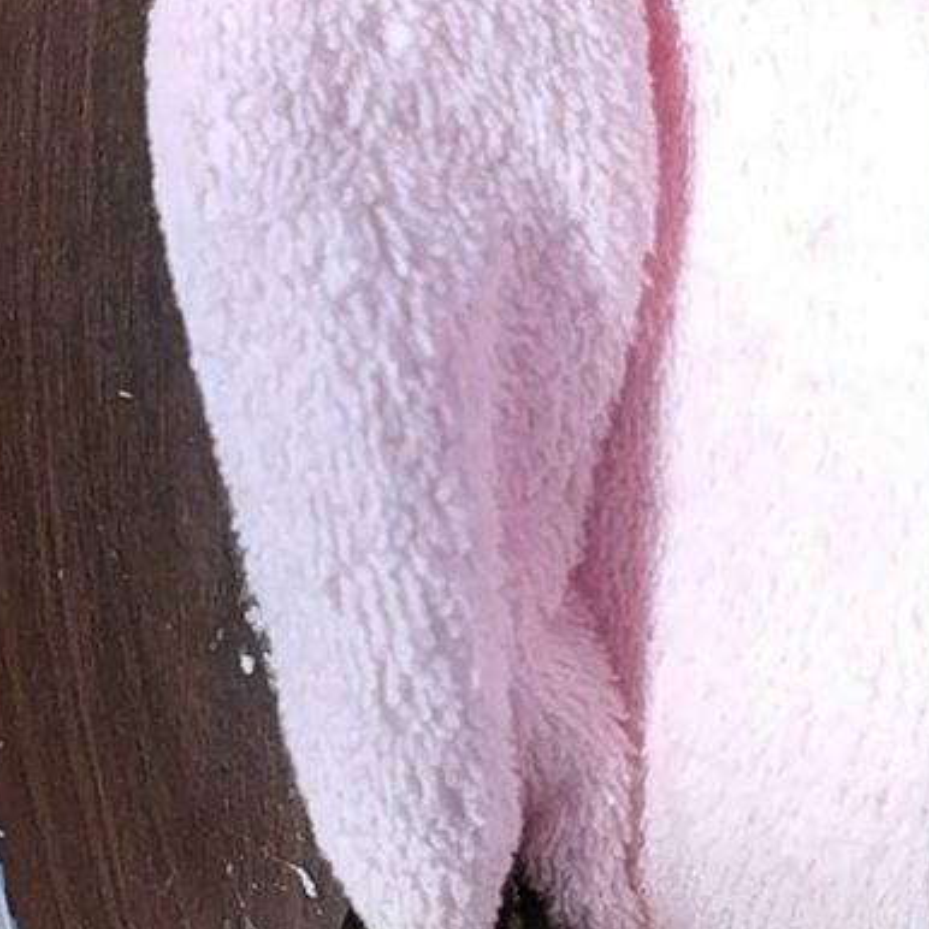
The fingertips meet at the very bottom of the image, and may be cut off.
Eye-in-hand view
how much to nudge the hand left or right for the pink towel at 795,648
Right by 29 millimeters.
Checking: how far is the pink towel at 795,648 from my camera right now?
63 millimeters.
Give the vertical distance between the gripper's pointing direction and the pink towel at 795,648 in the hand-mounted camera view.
Up by 48 millimeters.
